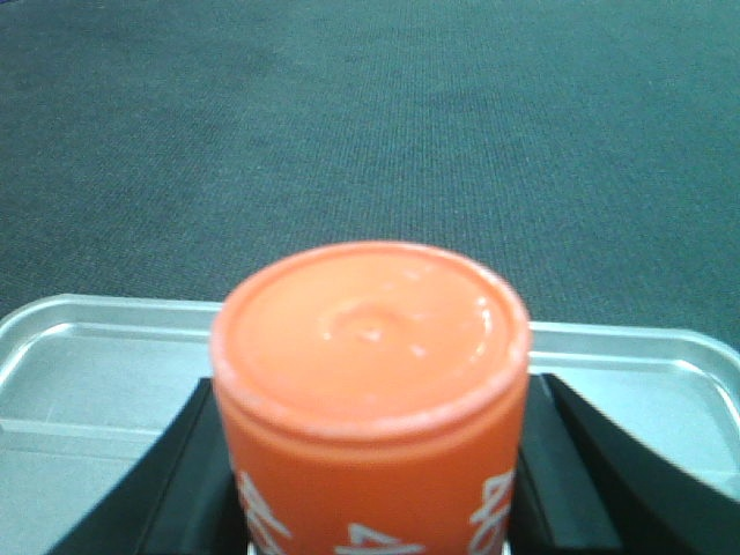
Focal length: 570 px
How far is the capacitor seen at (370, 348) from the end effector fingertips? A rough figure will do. 5 centimetres from the fingertips.
